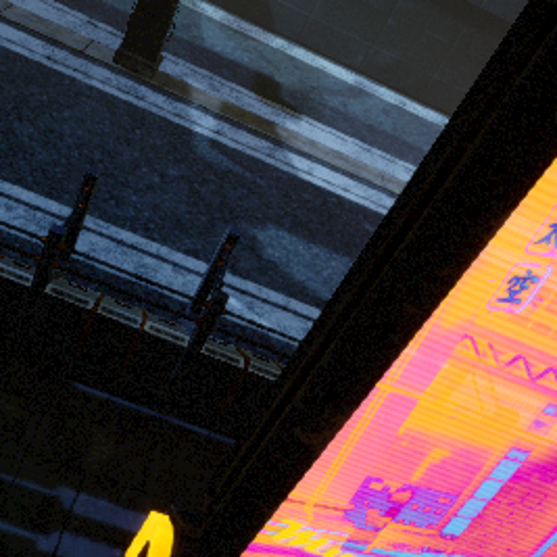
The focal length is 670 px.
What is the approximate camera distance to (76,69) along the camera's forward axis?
895 centimetres

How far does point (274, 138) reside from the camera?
1008 cm

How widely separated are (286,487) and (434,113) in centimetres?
1331

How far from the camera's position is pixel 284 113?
1100cm

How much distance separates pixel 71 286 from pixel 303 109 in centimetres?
734

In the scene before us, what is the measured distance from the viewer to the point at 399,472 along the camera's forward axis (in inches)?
222

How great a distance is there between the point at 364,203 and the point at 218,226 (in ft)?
9.59

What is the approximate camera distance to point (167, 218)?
7349mm

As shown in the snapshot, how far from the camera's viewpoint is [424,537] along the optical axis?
5.68 metres

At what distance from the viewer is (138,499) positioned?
475cm

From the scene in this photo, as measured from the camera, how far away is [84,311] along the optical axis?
4.82m

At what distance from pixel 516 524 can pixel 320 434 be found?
166 inches

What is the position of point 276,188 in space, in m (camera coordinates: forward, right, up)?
(8.94, -0.05, 1.24)

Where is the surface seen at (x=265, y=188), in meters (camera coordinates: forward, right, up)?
(8.82, -0.19, 1.23)

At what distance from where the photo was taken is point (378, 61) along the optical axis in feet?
47.0

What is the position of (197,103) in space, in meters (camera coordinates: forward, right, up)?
(9.80, -1.24, 2.66)

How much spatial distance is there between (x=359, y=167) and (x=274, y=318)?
453 cm

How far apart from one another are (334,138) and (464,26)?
493cm
